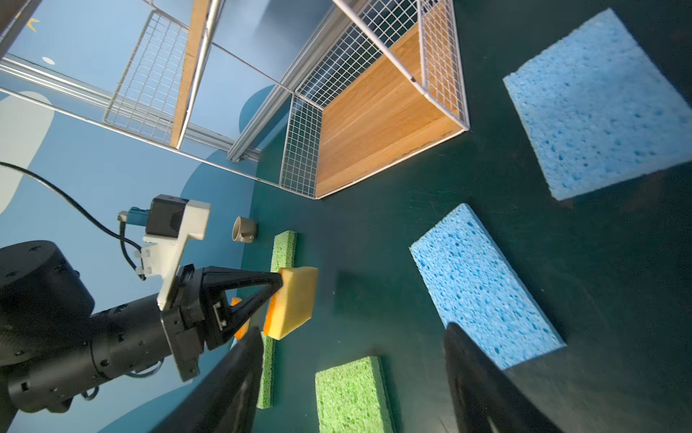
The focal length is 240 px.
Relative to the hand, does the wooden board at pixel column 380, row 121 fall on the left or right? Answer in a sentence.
Aligning the TCP with the wooden board at pixel column 380, row 121 requires a shift to the right.
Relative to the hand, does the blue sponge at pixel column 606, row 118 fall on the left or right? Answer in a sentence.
Aligning the TCP with the blue sponge at pixel column 606, row 118 requires a shift to the right.
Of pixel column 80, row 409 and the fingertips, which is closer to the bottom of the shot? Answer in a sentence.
Pixel column 80, row 409 is closer to the bottom edge than the fingertips.
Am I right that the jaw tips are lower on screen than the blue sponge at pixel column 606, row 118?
Yes.
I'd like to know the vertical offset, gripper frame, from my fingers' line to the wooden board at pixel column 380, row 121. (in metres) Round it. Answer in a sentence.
In the end effector frame, the vertical misalignment between the approach axis and the wooden board at pixel column 380, row 121 is 0.02 m up.
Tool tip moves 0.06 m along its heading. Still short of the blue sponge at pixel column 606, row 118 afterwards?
yes
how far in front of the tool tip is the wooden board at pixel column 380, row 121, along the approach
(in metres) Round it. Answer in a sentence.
Measured along the approach axis, the fingertips are short of the wooden board at pixel column 380, row 121 by 0.31 m.
